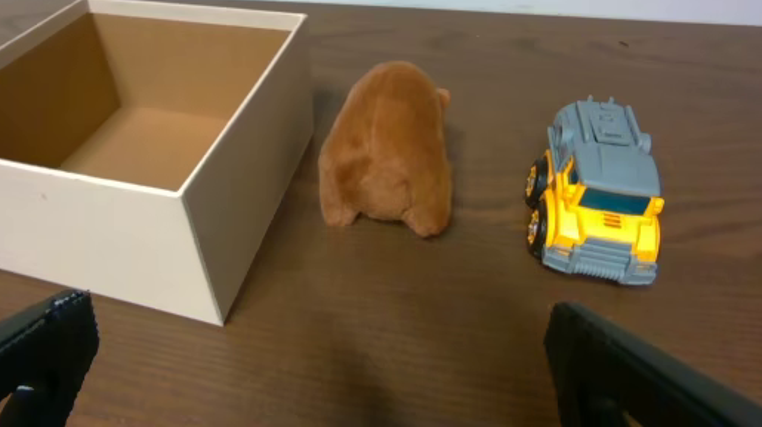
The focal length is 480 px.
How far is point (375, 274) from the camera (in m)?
0.291
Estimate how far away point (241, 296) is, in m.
0.283
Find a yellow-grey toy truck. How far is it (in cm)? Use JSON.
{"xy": [592, 185], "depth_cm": 24.4}
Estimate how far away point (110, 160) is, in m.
0.381
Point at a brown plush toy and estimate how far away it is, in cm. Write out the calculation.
Location: (382, 161)
Opposite edges: (384, 64), (384, 219)
Size in the image = 219 - 64 = 155 px
True size ≈ 9.7 cm
Depth = focal length × true size / size in the image = 480 × 9.7 / 155 = 30.0 cm
